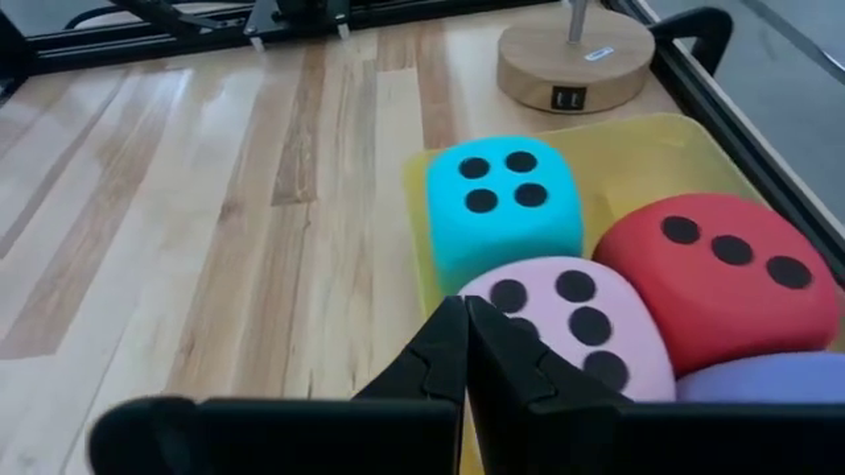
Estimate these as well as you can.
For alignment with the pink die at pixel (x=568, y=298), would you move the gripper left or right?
I'm going with right.

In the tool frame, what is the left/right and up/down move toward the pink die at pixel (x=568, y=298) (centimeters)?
Move the gripper 5.1 centimeters right and 3.3 centimeters down.

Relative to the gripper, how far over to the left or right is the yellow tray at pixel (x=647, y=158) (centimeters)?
Just about 16.6 centimeters right.

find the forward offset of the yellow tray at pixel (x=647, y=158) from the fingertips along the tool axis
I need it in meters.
Roughly 0.245 meters ahead of the tips.

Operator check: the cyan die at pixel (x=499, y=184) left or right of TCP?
Right, judging by the image.

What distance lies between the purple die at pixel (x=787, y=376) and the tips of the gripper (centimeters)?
It's 13.9 centimeters.

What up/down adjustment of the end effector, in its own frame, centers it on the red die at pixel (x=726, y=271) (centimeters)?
The TCP, moving up or down in the gripper's frame to center on the red die at pixel (x=726, y=271), needs to go 2.1 centimeters down.

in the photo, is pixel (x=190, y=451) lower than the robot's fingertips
Yes.

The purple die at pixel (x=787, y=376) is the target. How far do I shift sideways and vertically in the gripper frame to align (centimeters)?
It's 12.5 centimeters right and 4.9 centimeters down.

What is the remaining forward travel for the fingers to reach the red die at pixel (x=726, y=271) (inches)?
2.8 inches or so.

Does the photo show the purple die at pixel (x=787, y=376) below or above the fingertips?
In the photo, the purple die at pixel (x=787, y=376) is below the fingertips.

